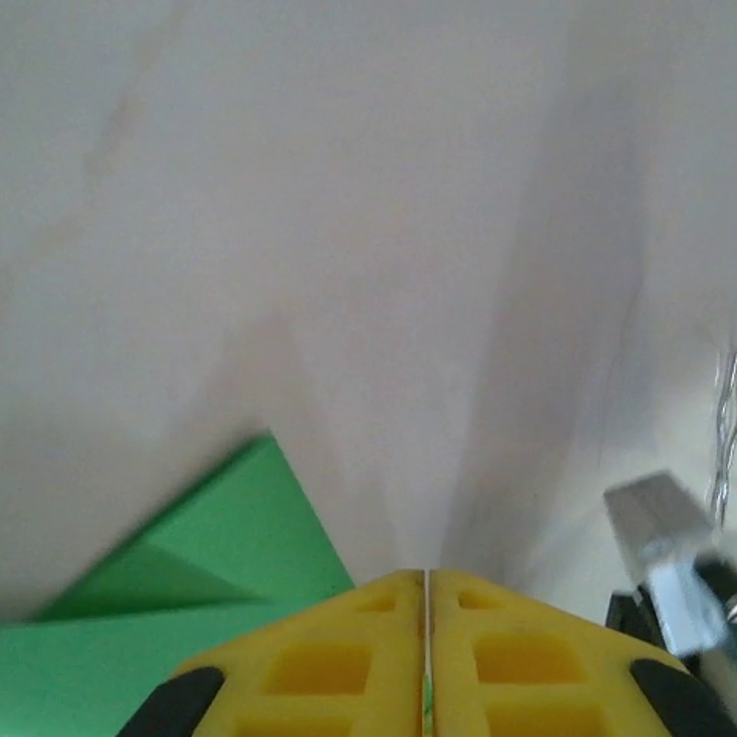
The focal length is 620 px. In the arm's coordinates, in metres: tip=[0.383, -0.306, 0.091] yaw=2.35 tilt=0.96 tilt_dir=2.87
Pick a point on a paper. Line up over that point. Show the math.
Paper: pixel (184, 592)
Where the gripper would land: (183, 524)
Error right in the image ≈ 0.001 m
Error up in the image ≈ -0.016 m
Image right, in the arm's axes = (cos(yaw), sin(yaw)) = (cos(2.35), sin(2.35)) = (-0.703, 0.711)
Image up, in the arm's axes = (-sin(yaw), cos(yaw)) = (-0.711, -0.703)
Move = error right * image right + error up * image up = 0.001 * (-0.703, 0.711) + (-0.016) * (-0.711, -0.703) = (0.011, 0.012) m
New position = tip + move = (0.383, -0.306) + (0.011, 0.012) = (0.394, -0.294) m
Length of the move = sqrt(0.011^2 + 0.012^2) = 0.016 m
Lined up before moving (within 0.02 m)? 0.016 < 0.02, so yes
